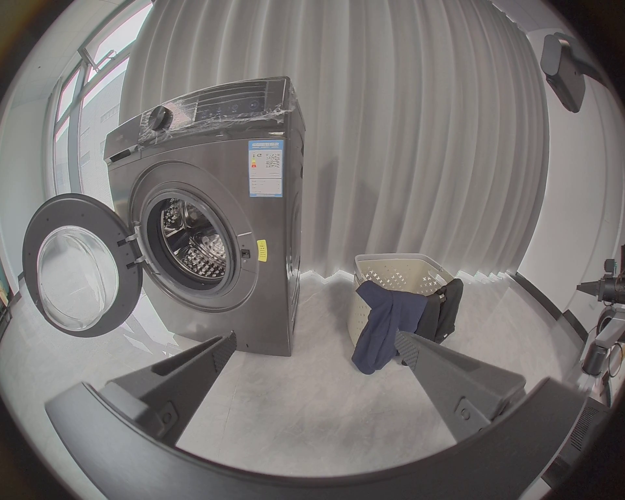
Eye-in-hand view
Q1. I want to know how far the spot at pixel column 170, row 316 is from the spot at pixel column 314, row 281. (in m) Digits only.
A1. 0.799

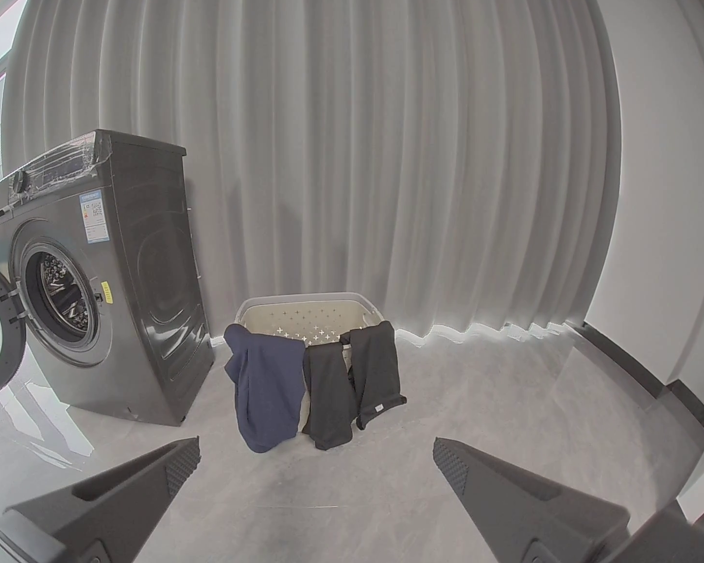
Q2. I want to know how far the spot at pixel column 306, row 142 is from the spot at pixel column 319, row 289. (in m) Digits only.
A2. 0.589

